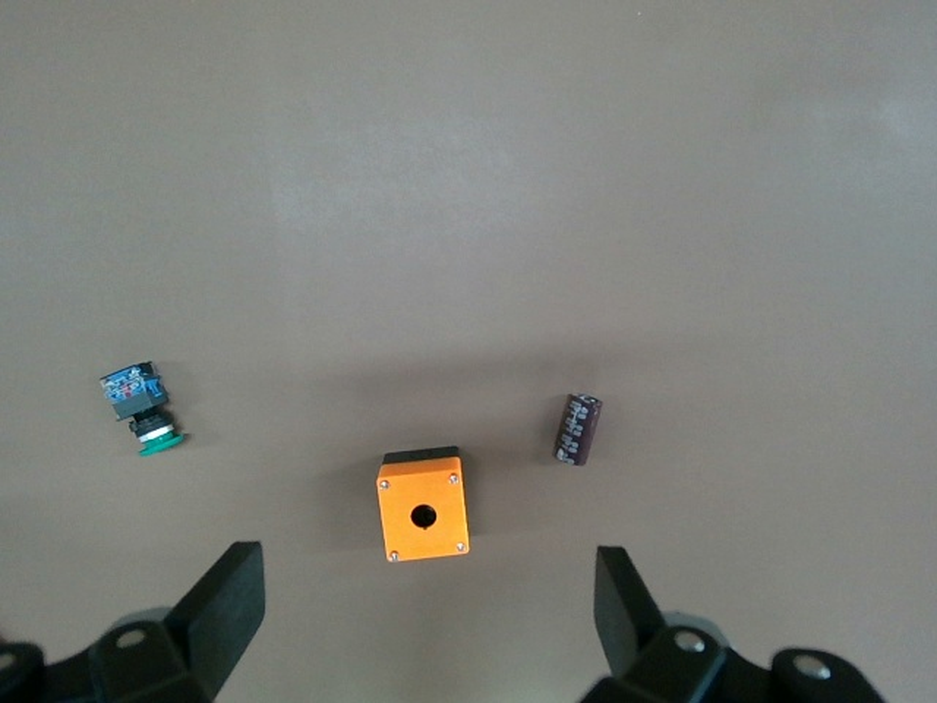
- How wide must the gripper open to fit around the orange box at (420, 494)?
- 7.0 centimetres
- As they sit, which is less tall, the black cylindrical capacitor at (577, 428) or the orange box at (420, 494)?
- the black cylindrical capacitor
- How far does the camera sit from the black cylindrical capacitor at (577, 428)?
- 51.7 centimetres
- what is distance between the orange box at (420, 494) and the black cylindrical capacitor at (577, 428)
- 15.3 centimetres
